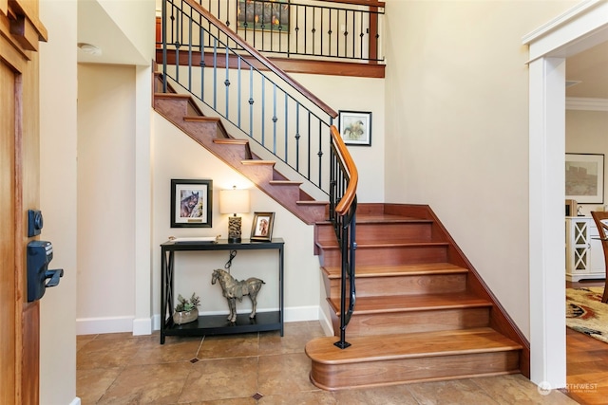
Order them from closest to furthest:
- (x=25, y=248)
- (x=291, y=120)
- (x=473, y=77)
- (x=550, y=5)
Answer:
(x=25, y=248) → (x=550, y=5) → (x=473, y=77) → (x=291, y=120)

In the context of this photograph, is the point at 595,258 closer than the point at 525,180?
No

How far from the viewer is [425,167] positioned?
10.5ft

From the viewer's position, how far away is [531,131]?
1.90 meters

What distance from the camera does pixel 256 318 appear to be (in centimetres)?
275

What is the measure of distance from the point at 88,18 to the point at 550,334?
346 cm

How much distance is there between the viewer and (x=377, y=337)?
216 centimetres

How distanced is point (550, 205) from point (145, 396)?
105 inches

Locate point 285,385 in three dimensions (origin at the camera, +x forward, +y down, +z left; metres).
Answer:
(1.91, 1.16, 0.12)

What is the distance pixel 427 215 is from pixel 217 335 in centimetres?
232

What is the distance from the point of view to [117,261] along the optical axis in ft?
8.94

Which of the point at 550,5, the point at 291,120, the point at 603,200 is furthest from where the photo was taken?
the point at 603,200

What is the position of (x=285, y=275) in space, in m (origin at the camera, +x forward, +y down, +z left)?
(2.88, 0.69, 0.18)

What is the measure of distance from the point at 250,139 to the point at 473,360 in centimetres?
318

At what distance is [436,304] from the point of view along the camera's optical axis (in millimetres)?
2268

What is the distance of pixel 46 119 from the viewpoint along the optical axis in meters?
1.38

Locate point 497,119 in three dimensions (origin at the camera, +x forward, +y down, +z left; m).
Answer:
(2.20, -0.61, -1.40)

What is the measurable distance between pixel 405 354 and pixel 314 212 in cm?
142

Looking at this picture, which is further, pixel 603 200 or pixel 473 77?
pixel 603 200

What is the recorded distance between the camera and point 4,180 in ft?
3.09

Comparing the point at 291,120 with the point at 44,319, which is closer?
the point at 44,319

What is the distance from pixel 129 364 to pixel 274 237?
1.45 meters

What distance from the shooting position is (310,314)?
9.55ft
